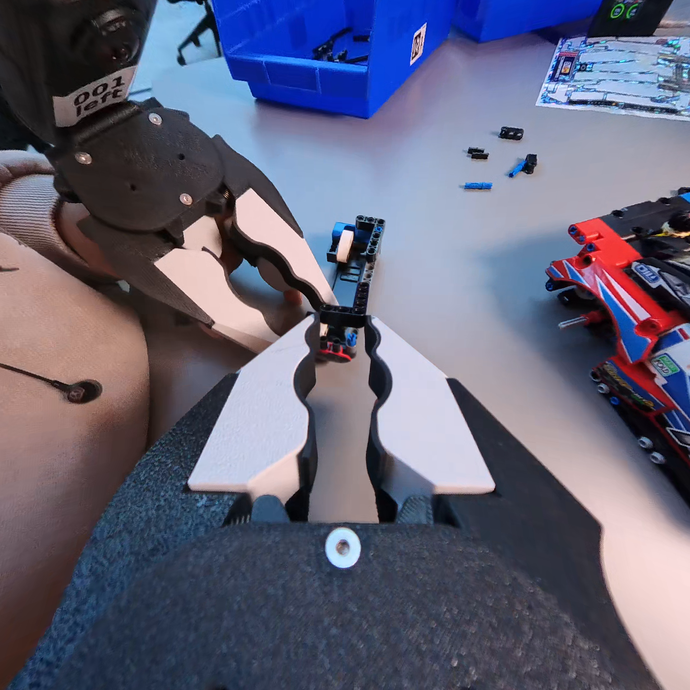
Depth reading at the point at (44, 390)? around 144mm
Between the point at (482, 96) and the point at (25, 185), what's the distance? around 458mm
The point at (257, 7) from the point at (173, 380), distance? around 481mm
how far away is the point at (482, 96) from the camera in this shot around 356mm
